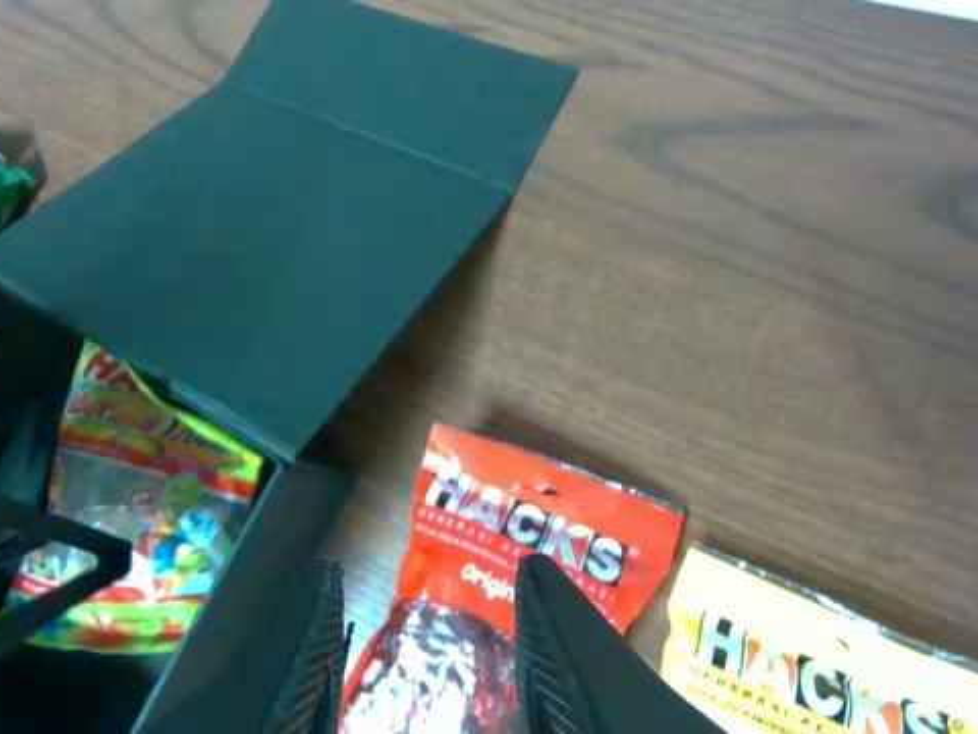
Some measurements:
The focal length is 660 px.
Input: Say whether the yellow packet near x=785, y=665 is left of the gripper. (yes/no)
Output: No
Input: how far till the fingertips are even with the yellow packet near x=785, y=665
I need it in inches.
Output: 4.3
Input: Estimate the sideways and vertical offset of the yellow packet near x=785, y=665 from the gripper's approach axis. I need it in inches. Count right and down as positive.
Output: [5.5, 5.4]
